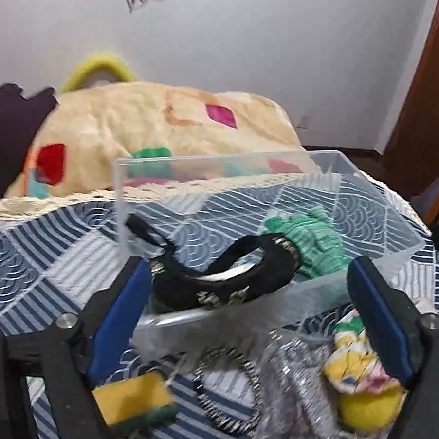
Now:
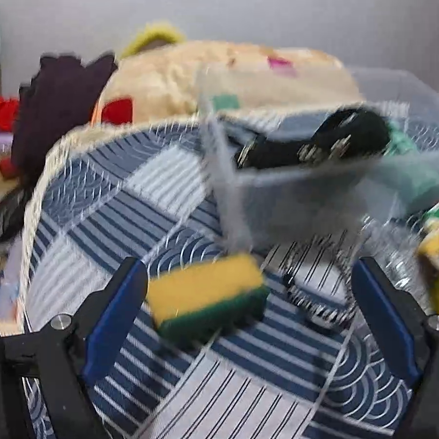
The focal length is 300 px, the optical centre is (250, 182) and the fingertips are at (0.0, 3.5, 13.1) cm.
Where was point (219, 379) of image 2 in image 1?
out of view
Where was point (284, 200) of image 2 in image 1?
[190, 326]
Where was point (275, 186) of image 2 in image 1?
[177, 324]
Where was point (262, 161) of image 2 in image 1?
[167, 289]
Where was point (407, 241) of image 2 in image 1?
[314, 355]
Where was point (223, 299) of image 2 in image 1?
[135, 416]
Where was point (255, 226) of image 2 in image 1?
[164, 344]
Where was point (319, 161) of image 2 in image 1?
[218, 306]
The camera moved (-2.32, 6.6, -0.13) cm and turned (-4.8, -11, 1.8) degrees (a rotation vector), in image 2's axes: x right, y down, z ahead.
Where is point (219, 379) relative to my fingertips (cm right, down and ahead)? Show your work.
Match in image 1: out of view, so can't triangulate
Depth by eye ≈ 14.3 cm
Right of the camera ≈ -1.8 cm
Down from the camera ≈ 11.3 cm
Offset = (right, down, depth) - fingertips = (-1.8, 11.3, 14.3) - (0.0, 3.5, 13.1) = (-1.8, 7.8, 1.2) cm
Is that point where the fingertips would close? no
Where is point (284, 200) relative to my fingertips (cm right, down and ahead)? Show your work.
Match in image 1: (190, 326)
Lens distortion: too large to triangulate
Depth by eye ≈ 17.7 cm
Right of the camera = (x - centre x) * depth / focal length = (284 - 250) * 17.7 / 300 = 2.0 cm
Down from the camera = (y - centre y) * depth / focal length = (200 - 182) * 17.7 / 300 = 1.1 cm
Offset = (right, down, depth) - fingertips = (2.0, 1.1, 17.7) - (0.0, 3.5, 13.1) = (2.0, -2.4, 4.6) cm
Is that point where the fingertips would close? no
